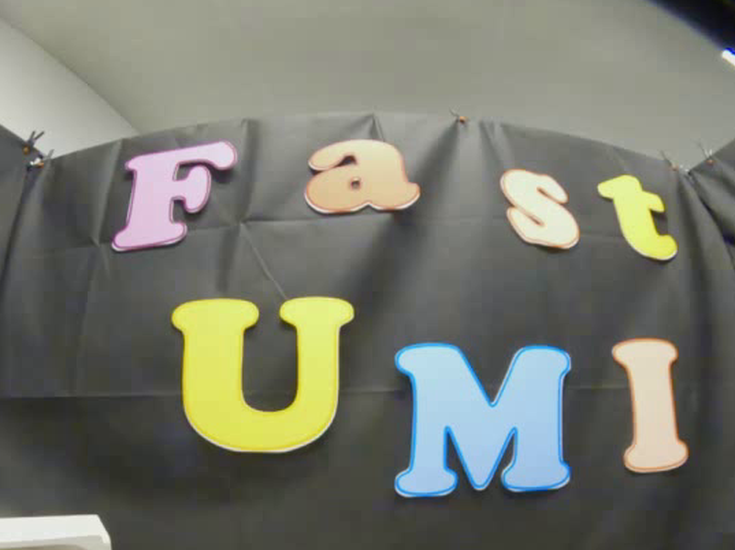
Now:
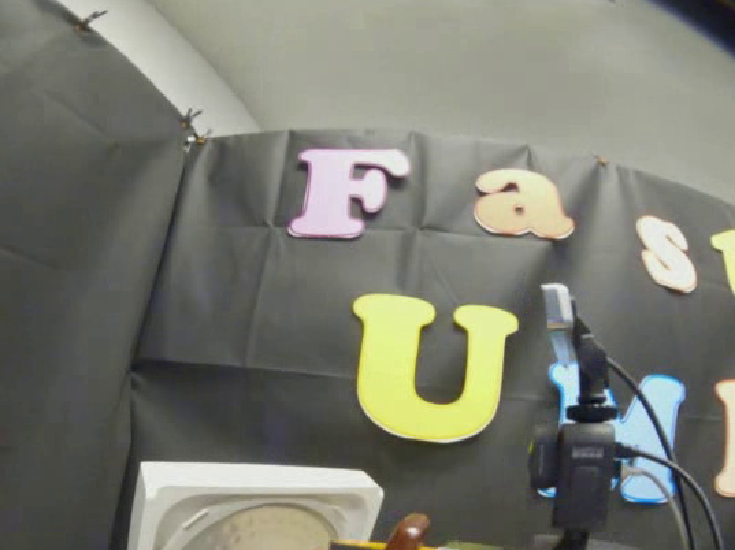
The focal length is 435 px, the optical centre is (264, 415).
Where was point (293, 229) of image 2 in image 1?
[116, 243]
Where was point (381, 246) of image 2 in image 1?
[204, 248]
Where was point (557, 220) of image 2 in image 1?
[400, 189]
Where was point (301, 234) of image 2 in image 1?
[124, 248]
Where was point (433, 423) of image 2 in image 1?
[267, 432]
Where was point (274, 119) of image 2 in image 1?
[149, 124]
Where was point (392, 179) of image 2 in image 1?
[216, 174]
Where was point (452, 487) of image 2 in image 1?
[302, 498]
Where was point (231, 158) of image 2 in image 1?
[64, 177]
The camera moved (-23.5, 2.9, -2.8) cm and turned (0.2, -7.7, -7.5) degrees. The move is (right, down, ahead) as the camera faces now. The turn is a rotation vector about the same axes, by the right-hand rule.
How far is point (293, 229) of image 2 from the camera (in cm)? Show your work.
Match in image 1: (116, 243)
Lens distortion: too large to triangulate
Depth by eye ≈ 100.3 cm
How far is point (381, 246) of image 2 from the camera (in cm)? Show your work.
Match in image 1: (204, 248)
Lens distortion: too large to triangulate
Depth by eye ≈ 93.5 cm
